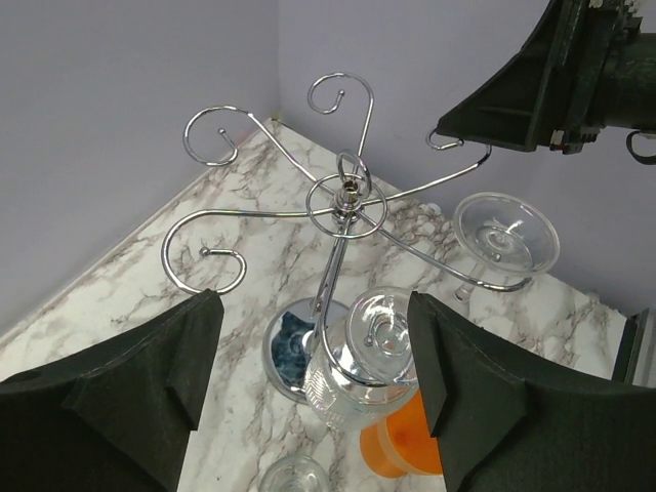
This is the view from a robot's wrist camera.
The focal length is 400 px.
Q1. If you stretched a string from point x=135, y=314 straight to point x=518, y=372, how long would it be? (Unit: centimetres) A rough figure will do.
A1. 57 centimetres.

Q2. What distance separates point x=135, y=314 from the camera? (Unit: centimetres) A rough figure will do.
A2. 55 centimetres.

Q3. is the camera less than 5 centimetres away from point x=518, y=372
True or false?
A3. False.

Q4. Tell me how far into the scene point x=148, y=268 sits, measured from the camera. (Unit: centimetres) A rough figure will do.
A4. 59 centimetres.

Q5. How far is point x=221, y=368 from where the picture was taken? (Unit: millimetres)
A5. 529 millimetres.

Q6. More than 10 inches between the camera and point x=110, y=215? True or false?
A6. True.

